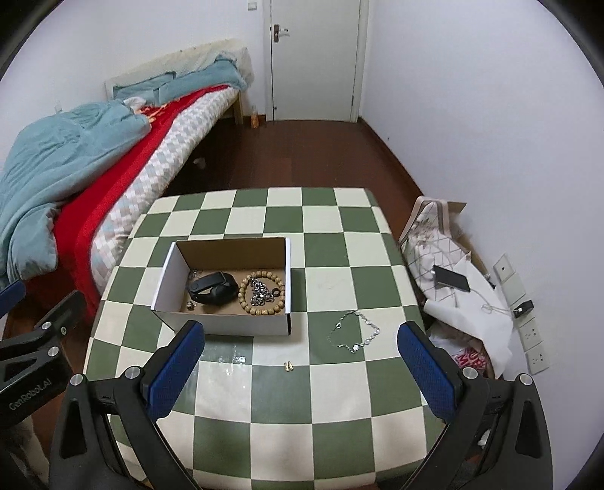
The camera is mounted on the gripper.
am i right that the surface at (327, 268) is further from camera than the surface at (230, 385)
yes
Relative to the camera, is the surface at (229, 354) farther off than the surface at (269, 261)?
no
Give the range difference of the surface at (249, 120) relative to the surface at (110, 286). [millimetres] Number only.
1607
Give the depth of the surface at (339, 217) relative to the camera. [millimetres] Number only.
442
